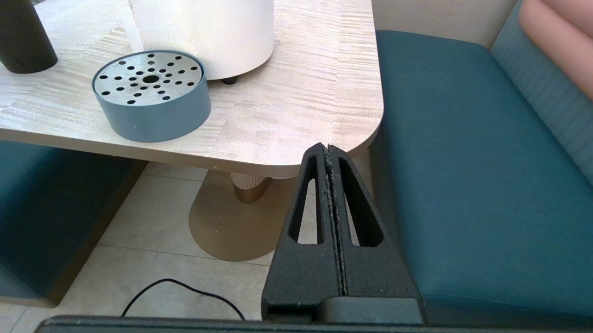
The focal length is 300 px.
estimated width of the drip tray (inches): 4.4
